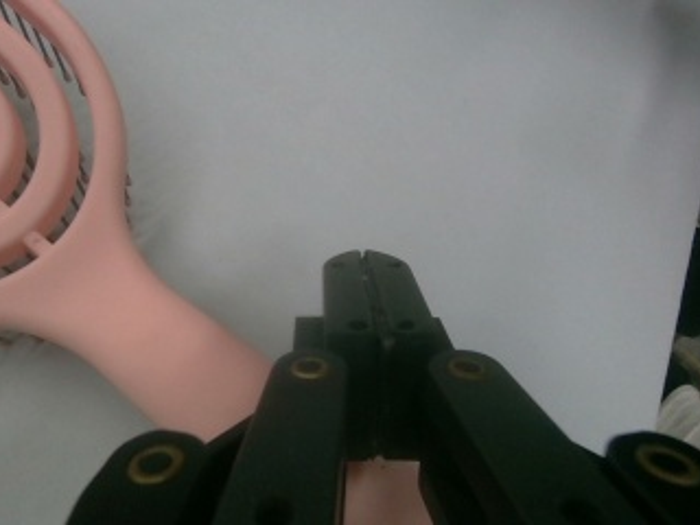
What's the depth to point (600, 442) in inches? Number only.
Answer: 5.8
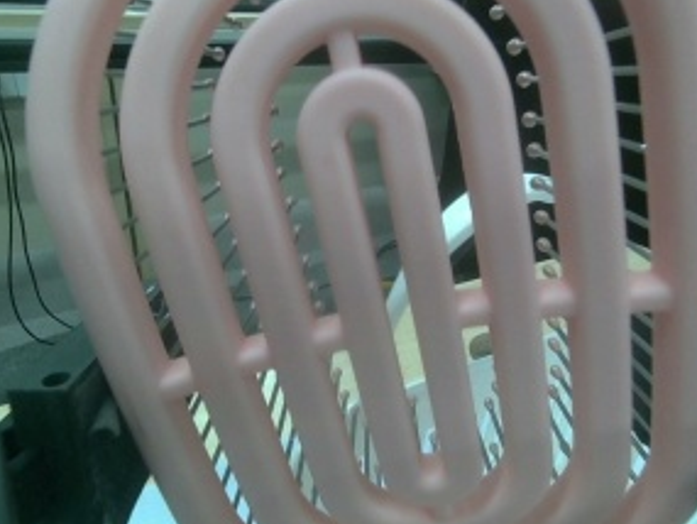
What's the depth to point (145, 520) in inches? Number only.
Answer: 8.3
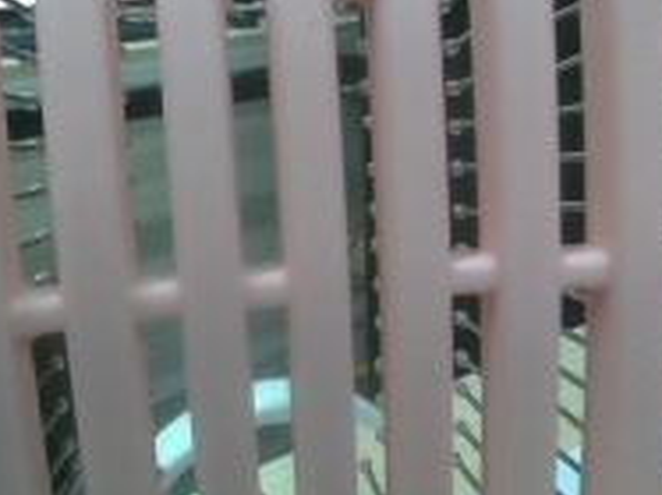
What's the depth to point (638, 136) in inches? Number only.
Answer: 2.6
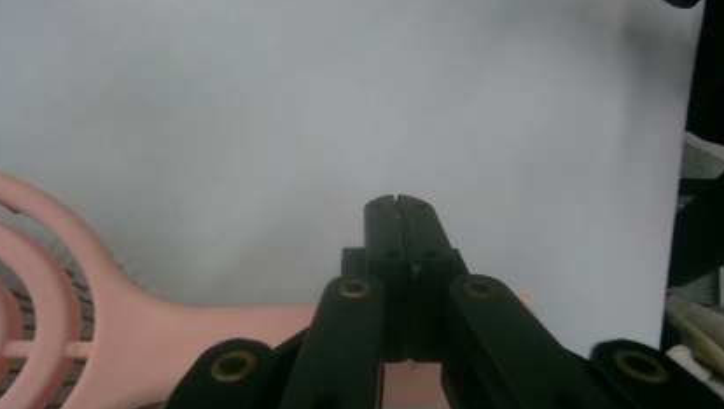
What's the depth to point (488, 271) in inches? Number only.
Answer: 5.7
